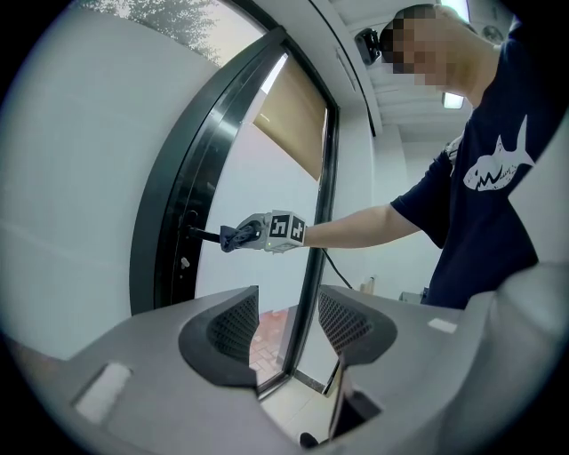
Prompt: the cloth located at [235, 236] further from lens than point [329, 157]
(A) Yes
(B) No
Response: (B) No

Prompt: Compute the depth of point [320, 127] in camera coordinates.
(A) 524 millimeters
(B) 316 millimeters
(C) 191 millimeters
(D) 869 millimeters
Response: (D) 869 millimeters

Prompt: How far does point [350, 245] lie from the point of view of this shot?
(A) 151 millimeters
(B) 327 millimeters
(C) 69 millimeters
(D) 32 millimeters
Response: (B) 327 millimeters

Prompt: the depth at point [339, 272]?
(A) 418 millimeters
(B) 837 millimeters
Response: (B) 837 millimeters

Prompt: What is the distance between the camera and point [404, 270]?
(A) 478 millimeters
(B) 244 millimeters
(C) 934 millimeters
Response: (C) 934 millimeters

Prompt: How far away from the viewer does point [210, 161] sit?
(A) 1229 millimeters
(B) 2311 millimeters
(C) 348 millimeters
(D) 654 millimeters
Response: (C) 348 millimeters

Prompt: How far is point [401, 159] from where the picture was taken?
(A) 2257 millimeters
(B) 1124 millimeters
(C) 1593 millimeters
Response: (B) 1124 millimeters

